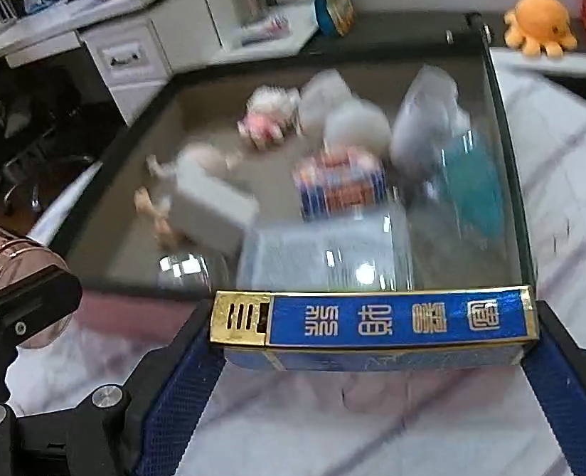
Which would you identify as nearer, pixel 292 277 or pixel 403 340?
pixel 403 340

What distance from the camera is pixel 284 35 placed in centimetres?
119.4

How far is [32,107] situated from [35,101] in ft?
0.114

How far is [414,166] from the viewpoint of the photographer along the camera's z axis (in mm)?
265

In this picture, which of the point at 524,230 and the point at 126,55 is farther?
the point at 126,55

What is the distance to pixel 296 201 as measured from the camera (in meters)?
0.298

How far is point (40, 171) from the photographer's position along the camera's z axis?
5.852ft

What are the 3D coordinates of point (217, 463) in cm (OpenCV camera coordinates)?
(-4.1, 11.1, 19.5)

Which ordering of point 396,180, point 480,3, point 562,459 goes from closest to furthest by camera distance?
1. point 562,459
2. point 396,180
3. point 480,3

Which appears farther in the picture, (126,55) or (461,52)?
(126,55)

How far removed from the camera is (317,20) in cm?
118.9

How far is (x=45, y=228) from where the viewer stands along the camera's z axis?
14.60 inches

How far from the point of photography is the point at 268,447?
0.196 metres

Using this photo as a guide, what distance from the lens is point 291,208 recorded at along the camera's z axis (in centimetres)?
29.5

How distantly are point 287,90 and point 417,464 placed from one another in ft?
0.996

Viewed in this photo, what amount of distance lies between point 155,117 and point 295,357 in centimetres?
31.3

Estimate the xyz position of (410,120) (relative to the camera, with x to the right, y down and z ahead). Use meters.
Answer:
(0.070, -0.071, 0.252)

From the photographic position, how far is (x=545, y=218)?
230mm

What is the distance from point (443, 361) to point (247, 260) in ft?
0.474

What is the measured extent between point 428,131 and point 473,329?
178mm

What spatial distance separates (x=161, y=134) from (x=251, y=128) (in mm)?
88

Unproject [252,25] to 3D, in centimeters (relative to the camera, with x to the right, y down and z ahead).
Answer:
(-15.3, -67.6, 130.4)

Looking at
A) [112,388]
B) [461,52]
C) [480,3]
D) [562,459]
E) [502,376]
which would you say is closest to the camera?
[112,388]
